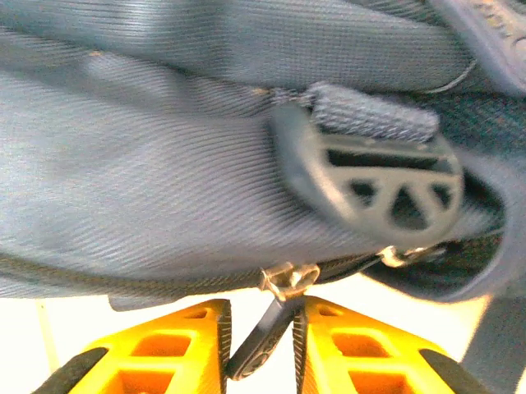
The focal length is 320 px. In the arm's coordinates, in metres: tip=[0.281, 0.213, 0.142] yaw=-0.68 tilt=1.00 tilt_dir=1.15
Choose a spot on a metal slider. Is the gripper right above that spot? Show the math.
Metal slider: pixel (289, 280)
Spot straight below the gripper: (263, 311)
Gap right in the picture ≈ 0.015 m
Gap up in the picture ≈ 0.003 m
Picture right, in the arm's axes = (cos(yaw), sin(yaw)) = (cos(-0.68), sin(-0.68)) = (0.778, -0.629)
Picture up, in the arm's axes = (-sin(yaw), cos(yaw)) = (0.629, 0.778)
Move = gap right * picture right + gap up * picture up = 0.015 * (0.778, -0.629) + 0.003 * (0.629, 0.778) = (0.014, -0.007) m
Target = tip + move = (0.281, 0.213) + (0.014, -0.007) = (0.295, 0.206) m
Length of the move = sqrt(0.014^2 + (-0.007)^2) = 0.016 m
Lined up (within 0.02 m)? 0.016 < 0.02, so yes
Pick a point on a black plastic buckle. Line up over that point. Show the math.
Black plastic buckle: pixel (370, 185)
Spot straight below the gripper: (263, 311)
Gap right in the picture ≈ 0.035 m
Gap up in the picture ≈ 0.018 m
Picture right, in the arm's axes = (cos(yaw), sin(yaw)) = (cos(-0.68), sin(-0.68)) = (0.778, -0.629)
Picture up, in the arm's axes = (-sin(yaw), cos(yaw)) = (0.629, 0.778)
Move = gap right * picture right + gap up * picture up = 0.035 * (0.778, -0.629) + 0.018 * (0.629, 0.778) = (0.039, -0.008) m
Target = tip + move = (0.281, 0.213) + (0.039, -0.008) = (0.320, 0.205) m
Length of the move = sqrt(0.039^2 + (-0.008)^2) = 0.040 m
Lined up before moving (within 0.02 m)? 0.040 >= 0.02, so no
